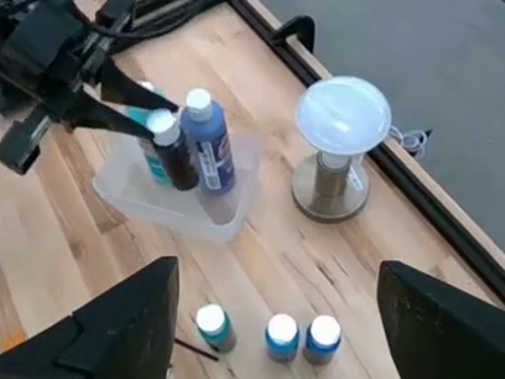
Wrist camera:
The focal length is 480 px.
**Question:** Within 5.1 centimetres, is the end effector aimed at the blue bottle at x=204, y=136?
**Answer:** no

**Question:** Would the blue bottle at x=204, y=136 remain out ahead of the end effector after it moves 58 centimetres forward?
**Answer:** no

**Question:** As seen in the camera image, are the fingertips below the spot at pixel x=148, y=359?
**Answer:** no

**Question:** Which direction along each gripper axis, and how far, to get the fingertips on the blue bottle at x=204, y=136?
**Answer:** left: 4.8 centimetres / down: 6.5 centimetres / forward: 41.3 centimetres

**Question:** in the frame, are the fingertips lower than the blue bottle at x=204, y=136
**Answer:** yes

